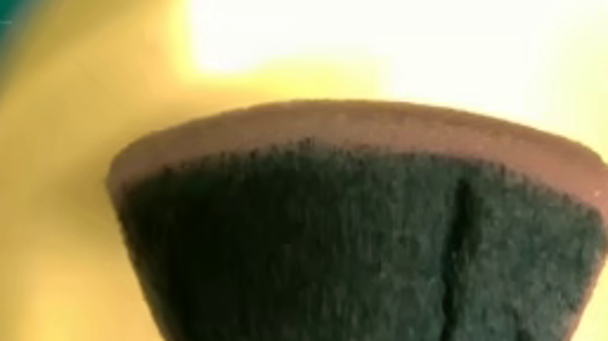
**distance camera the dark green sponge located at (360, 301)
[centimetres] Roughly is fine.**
Roughly 8 cm.

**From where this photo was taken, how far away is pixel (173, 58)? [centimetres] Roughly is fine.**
It's 16 cm away.

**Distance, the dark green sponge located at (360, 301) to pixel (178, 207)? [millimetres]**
Looks like 22 mm.

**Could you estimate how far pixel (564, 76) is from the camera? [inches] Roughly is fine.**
I'd estimate 7 in.

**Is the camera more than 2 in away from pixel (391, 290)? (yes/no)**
Yes.

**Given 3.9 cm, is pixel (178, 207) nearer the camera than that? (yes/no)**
No.

